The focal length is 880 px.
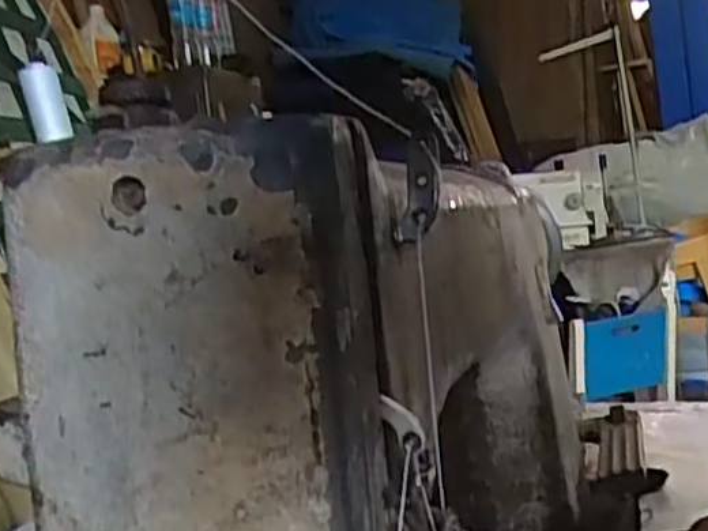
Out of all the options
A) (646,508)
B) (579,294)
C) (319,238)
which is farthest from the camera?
(579,294)

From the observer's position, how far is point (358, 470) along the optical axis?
18.4 cm

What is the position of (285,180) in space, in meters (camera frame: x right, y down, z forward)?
(-0.013, -0.016, 0.172)

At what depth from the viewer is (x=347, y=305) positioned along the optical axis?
0.594 feet

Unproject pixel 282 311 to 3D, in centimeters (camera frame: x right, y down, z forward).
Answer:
(-1.4, 0.9, 17.4)

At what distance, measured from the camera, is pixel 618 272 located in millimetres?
2077

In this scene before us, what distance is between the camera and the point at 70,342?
188mm

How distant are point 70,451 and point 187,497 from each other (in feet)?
0.093

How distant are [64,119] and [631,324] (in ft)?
5.217

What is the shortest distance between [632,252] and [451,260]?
6.240 ft

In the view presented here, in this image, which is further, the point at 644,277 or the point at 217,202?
the point at 644,277

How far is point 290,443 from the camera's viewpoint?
0.579ft

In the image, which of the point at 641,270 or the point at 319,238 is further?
the point at 641,270

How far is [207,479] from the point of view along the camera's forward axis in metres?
0.181

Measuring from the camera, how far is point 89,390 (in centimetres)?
18.7

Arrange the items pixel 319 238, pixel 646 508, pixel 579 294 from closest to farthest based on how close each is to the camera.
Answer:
1. pixel 319 238
2. pixel 646 508
3. pixel 579 294

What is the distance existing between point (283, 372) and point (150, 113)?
66 mm

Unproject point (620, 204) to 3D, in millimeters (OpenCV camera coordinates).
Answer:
(838, -191, 2753)

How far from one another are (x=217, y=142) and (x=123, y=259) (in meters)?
0.031

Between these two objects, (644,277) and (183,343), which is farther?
(644,277)

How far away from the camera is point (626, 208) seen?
2774 millimetres

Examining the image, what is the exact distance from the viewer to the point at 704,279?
244.1 centimetres

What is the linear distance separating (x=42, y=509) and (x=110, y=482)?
0.064ft
